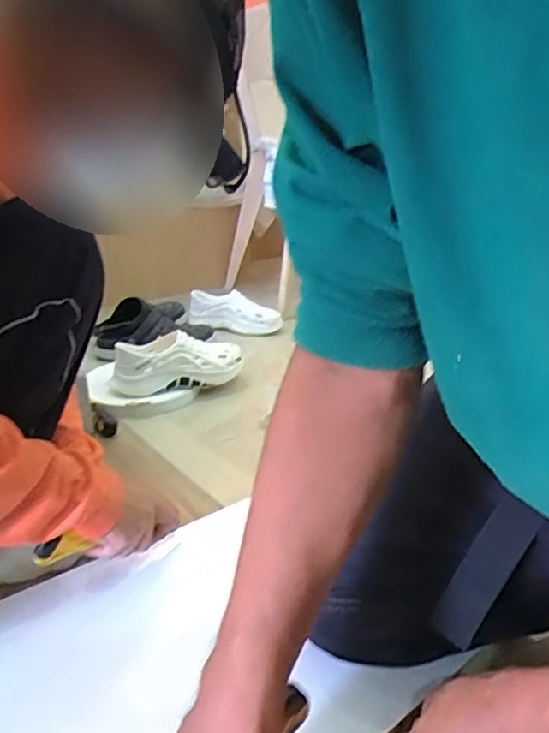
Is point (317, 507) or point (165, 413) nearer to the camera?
point (317, 507)

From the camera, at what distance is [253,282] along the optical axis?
6.491 feet

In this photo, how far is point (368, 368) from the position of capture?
12.52 inches

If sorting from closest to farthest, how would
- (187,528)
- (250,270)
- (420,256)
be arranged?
1. (420,256)
2. (187,528)
3. (250,270)

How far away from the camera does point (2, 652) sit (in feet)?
1.754

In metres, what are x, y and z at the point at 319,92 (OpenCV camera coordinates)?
(0.019, -0.116, 0.235)

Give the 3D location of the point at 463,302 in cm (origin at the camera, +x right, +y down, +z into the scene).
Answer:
(7.9, -2.7, 23.3)

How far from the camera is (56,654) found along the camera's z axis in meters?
0.554

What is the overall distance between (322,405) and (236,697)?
0.167 meters

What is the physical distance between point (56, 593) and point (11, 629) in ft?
0.177

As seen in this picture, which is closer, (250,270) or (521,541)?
(521,541)

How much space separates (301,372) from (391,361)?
0.182 feet

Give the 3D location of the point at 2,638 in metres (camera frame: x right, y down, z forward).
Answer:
(-0.262, 0.262, 0.540)

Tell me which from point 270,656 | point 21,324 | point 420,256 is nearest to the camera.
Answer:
point 420,256

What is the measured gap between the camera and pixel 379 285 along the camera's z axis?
27.7 centimetres

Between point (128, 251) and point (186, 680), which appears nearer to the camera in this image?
point (186, 680)

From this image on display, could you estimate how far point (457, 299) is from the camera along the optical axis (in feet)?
0.769

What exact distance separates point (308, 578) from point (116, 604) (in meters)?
0.368

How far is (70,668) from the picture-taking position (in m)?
0.559

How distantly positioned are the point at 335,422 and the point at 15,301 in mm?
300

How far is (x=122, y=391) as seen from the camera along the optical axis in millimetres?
1020

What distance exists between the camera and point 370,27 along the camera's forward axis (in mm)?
213

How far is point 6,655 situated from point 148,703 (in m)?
0.156
